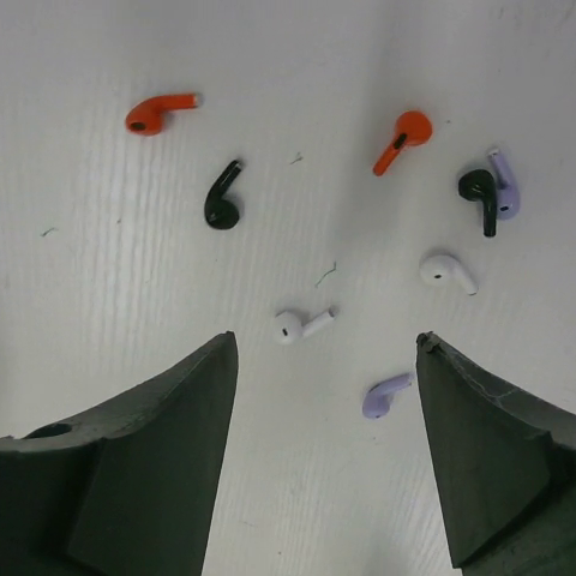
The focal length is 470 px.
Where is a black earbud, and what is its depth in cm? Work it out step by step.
Pixel: (221, 213)
Edges: (220, 229), (224, 170)
Size in pixels = √((224 − 220)² + (229 − 170)²) = 59 px
Physical size ≈ 2.8 cm
Distance from the camera = focal length × physical size ÷ size in pixels = 470 × 2.8 ÷ 59 = 22.3 cm
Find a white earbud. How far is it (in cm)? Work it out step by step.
Pixel: (441, 269)
Edges: (420, 265), (471, 277)
Size in pixels = √((471 − 420)² + (277 − 265)²) = 52 px
Physical size ≈ 2.8 cm
Distance from the camera = focal length × physical size ÷ size in pixels = 470 × 2.8 ÷ 52 = 25.3 cm
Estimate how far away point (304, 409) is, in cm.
27.0
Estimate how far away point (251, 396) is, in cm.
26.5
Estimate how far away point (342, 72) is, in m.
0.205
